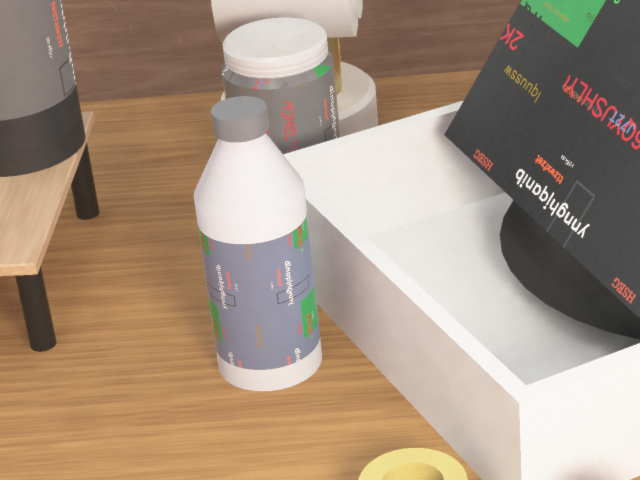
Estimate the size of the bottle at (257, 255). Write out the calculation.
Actual span ~ 17.1 cm
Edges: (236, 97), (276, 389)
Span in the image = sqrt((276 - 236)**2 + (389 - 97)**2) = 295 px
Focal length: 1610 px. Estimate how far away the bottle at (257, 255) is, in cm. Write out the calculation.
Depth = focal length * actual span / span in the image = 1610 * 17.1 / 295 = 93.3 cm
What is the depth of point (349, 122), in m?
1.157
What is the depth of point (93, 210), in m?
1.119
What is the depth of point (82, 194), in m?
1.111
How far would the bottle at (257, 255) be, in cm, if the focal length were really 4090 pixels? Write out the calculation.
Depth = focal length * actual span / span in the image = 4090 * 17.1 / 295 = 237.1 cm
